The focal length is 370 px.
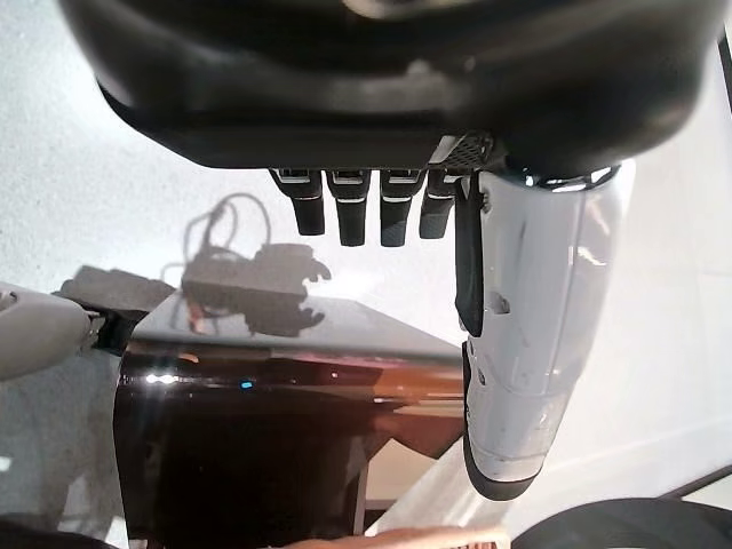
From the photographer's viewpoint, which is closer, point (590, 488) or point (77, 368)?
point (77, 368)

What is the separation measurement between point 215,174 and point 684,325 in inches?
48.95

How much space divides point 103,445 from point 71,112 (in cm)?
47.2

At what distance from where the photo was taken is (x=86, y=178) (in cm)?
52.5

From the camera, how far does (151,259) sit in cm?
54.3

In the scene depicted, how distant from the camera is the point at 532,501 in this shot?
2.478 feet

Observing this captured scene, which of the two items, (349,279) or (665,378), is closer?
(349,279)

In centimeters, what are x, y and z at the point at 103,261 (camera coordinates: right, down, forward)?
(-38.3, -1.0, 52.2)

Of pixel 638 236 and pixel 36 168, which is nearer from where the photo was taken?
pixel 36 168

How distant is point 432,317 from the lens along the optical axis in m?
0.702

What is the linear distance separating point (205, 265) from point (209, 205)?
9.6cm

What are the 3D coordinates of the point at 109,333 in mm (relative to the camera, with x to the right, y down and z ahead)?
(-363, 88, 505)

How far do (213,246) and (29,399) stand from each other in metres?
0.307

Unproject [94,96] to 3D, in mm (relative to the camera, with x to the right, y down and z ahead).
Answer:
(-411, -251, 539)

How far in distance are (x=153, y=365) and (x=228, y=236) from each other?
1.344ft

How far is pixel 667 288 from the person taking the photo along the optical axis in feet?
3.364

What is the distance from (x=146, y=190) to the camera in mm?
551

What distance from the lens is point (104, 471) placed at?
516mm

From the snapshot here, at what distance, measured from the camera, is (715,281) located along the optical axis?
44.48 inches

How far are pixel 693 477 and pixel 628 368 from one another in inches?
14.81

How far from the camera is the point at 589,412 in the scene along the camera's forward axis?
2.798 feet
